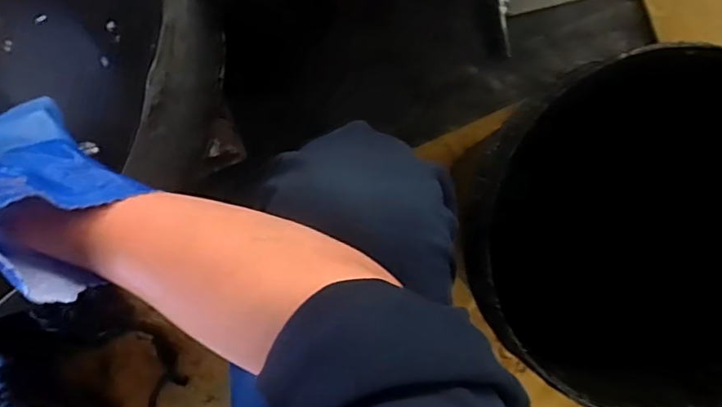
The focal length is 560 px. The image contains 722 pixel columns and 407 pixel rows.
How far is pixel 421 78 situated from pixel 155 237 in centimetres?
60.8

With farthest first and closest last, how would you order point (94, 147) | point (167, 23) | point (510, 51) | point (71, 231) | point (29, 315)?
point (510, 51), point (29, 315), point (94, 147), point (167, 23), point (71, 231)

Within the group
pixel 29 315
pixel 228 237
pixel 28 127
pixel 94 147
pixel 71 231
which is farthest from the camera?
pixel 29 315

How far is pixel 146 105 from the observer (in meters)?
0.420

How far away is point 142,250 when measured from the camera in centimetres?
29.8

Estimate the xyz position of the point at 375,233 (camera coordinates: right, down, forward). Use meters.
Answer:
(0.007, 0.017, 0.300)

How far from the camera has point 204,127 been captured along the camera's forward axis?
0.586 metres

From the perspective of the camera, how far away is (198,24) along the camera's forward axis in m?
0.510

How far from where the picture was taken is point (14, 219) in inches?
12.43

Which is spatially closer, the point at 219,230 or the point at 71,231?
the point at 219,230

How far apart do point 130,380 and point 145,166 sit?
46.7 cm

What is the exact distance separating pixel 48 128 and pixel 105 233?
0.127 meters

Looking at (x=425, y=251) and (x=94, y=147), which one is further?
(x=94, y=147)

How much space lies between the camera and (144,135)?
16.68 inches

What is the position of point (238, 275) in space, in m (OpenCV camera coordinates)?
(-0.060, 0.036, 0.268)

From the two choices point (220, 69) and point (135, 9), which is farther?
point (220, 69)

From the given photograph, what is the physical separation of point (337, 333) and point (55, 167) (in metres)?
0.228

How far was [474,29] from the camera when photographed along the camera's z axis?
32.14 inches

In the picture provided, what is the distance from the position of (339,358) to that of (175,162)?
352 mm

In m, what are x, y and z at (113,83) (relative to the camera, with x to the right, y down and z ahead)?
(-0.222, -0.105, 0.498)

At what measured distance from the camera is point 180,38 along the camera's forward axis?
457 mm

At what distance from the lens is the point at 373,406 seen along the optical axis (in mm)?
210

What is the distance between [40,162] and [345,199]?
201 millimetres
